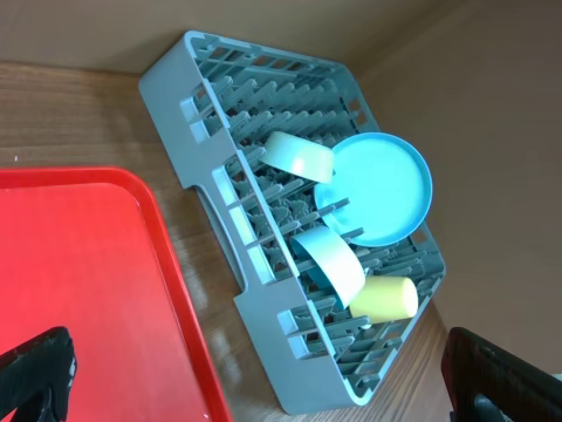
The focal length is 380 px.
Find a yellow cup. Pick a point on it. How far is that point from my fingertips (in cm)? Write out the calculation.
Where the fingertips would meet: at (257, 346), depth ≈ 9.5 cm
Yellow cup: at (386, 300), depth ≈ 54.5 cm
Forward = object depth - fingertip depth = 54.5 - 9.5 = 45.0 cm
Right of the fingertips ≈ 18.1 cm
Down from the fingertips ≈ 9.3 cm
Total distance = sqrt(forward^2 + right^2 + down^2) = sqrt(45.0^2 + 18.1^2 + 9.3^2) = 49.4 cm
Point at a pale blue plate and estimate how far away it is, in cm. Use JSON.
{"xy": [382, 174], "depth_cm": 61.7}
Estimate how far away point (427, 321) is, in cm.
85.1
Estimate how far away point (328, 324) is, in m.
0.545
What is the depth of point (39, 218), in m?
0.349
